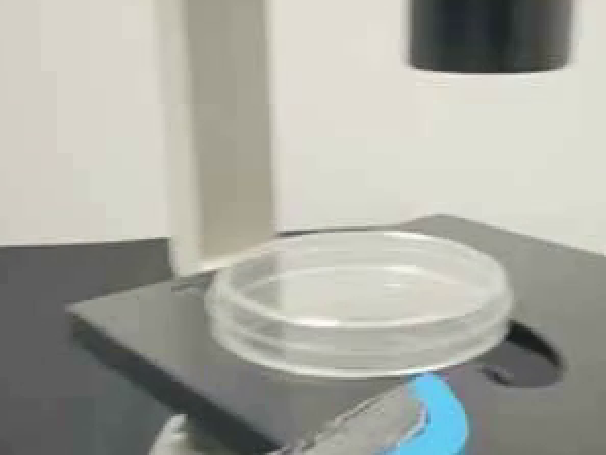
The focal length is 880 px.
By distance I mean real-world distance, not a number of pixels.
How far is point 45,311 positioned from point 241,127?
0.52m

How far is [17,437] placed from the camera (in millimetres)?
584

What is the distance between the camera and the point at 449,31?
0.23 metres

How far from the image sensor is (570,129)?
83.6 centimetres

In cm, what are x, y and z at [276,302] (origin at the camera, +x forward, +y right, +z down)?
(28.0, -0.8, 2.4)

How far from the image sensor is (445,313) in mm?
248

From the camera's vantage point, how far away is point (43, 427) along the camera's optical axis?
1.952 feet

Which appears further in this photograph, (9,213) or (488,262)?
(9,213)

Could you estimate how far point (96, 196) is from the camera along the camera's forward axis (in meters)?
1.05

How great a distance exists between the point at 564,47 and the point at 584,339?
82mm

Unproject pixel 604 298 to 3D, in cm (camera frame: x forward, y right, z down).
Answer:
(28.1, 9.7, 2.3)

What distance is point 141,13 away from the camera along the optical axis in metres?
1.00

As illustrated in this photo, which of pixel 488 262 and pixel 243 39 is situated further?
pixel 243 39

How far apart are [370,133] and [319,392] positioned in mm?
803

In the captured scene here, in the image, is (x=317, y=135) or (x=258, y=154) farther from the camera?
(x=317, y=135)

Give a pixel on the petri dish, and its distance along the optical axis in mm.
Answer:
(360,296), 285 mm

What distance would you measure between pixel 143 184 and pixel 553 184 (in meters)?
0.47

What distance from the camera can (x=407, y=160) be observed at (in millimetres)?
1012
